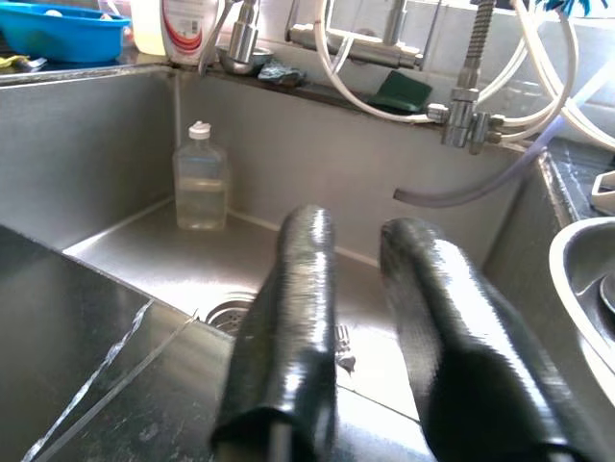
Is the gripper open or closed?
The gripper is open, with a gap between its two fingers.
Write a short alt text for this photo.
Two dark gripper fingers reach over a metal sink with a clear bottle standing in its corner.
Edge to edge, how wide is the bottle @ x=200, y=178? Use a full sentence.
Width-wise, the bottle @ x=200, y=178 comes in at 3.2 in.
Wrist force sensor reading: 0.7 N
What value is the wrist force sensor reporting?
0.7 N
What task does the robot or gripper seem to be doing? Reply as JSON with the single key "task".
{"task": "reaching into a sink, possibly to pick up a metal utensil"}
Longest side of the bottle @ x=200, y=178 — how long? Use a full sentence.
Along its longest axis, the bottle @ x=200, y=178 measures 6.8 in.
